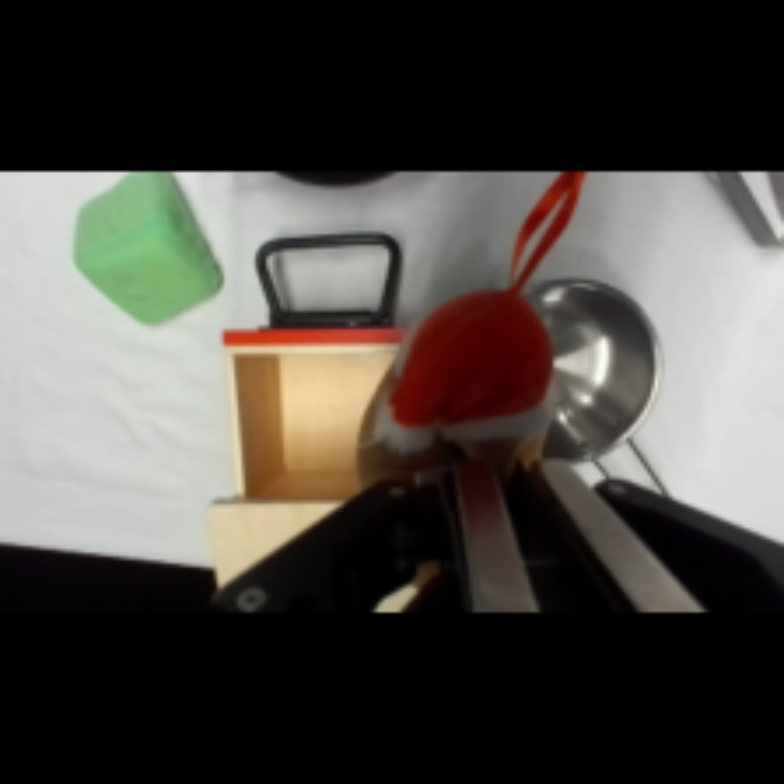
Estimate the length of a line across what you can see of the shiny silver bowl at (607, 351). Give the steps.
Physical span ≈ 12.1 cm
Edge pixels: (591, 281), (609, 448)
Span in pixels = √((609 - 591)² + (448 - 281)²) = 168 px
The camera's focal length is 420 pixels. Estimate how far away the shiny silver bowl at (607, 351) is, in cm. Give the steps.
Distance from the camera = focal length × physical span / span in pixels = 420 × 12.1 / 168 = 30.2 cm
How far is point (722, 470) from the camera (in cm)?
35.4
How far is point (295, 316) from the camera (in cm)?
29.7
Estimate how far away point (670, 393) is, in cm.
34.0
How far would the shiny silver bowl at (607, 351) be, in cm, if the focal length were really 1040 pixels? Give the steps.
Distance from the camera = focal length × physical span / span in pixels = 1040 × 12.1 / 168 = 74.9 cm
